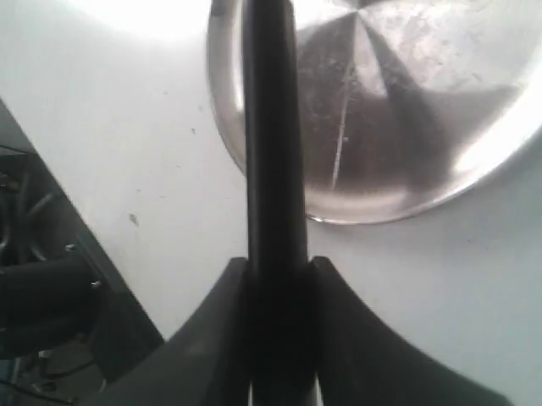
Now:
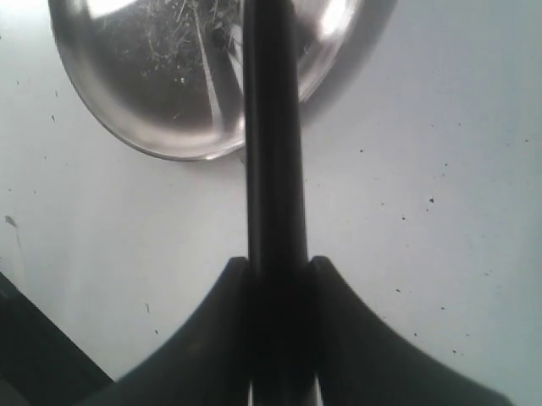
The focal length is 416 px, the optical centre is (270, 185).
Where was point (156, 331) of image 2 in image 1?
hidden
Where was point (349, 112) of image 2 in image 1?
[531, 183]
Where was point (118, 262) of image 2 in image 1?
hidden
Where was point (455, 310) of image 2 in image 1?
out of view
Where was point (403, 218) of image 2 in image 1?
out of view
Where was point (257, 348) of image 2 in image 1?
on the gripper
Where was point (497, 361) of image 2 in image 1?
out of view
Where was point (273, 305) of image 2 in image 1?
on the gripper
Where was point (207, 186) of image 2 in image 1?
[335, 231]
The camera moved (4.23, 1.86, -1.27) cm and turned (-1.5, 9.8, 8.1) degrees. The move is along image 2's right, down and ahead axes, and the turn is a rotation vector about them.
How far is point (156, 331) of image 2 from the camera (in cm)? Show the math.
In image 1: hidden, so can't triangulate
Depth ≈ 33.4 cm
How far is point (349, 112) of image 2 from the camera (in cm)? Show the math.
In image 1: (531, 183)
Lens distortion: small
Without the rotation = (531, 183) rotated by (1.5, -9.8, -8.1) degrees = (438, 144)
Shift in x = 438 − 349 = 89 px
Pixels from centre = 438 − 270 = 168 px
Depth = (focal length × move right − pixels from centre × move ahead) / shift = (416 × 4.23 − 168 × (-1.27)) / 89 = (1759.68 − (-213.36)) / 89 = 1973.04 / 89 = 22.2 cm
